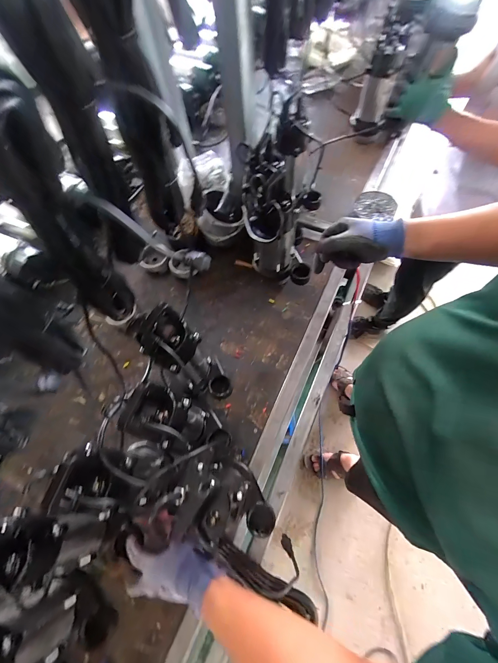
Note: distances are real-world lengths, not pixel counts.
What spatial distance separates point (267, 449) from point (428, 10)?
4.542 feet

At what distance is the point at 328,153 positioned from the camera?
96.0 cm

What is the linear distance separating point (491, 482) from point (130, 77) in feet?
1.724

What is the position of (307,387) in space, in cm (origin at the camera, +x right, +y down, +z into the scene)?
(26.8, 25.7, 131.1)

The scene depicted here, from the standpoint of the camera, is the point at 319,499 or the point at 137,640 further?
the point at 319,499

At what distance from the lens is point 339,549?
46.89 inches

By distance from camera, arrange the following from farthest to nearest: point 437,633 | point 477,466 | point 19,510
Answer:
point 437,633 > point 19,510 > point 477,466

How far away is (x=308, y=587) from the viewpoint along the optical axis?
1.128m

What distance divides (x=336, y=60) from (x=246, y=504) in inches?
68.14

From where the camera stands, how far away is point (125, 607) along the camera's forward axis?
1.819ft

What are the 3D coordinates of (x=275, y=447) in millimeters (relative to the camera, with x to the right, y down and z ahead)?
(113, 495, 1228)

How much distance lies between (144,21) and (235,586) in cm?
108.0

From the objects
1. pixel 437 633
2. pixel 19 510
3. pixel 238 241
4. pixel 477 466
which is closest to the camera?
pixel 477 466

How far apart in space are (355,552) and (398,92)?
61.93 inches

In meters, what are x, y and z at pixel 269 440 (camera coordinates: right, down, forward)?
(0.089, 0.472, 1.243)

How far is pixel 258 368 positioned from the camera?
2.446 ft

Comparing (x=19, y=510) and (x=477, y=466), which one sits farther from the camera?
(x=19, y=510)

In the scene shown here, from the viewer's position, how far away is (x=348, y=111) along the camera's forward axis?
1.211 m

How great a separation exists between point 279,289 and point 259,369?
0.244m

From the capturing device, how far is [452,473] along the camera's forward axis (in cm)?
26.2

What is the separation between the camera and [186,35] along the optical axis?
842 millimetres

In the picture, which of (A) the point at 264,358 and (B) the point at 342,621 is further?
(B) the point at 342,621

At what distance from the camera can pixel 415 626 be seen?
1074mm
